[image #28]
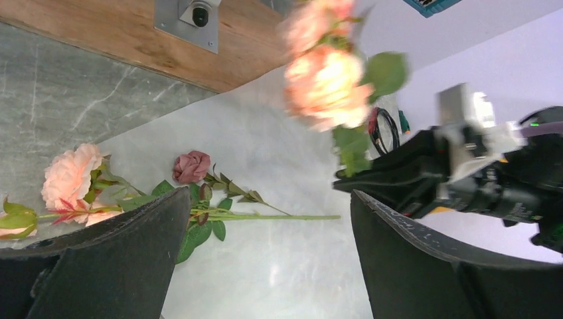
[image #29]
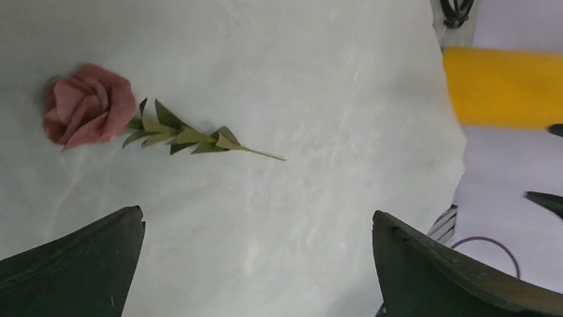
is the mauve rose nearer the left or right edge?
left
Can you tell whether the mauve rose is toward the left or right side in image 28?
left
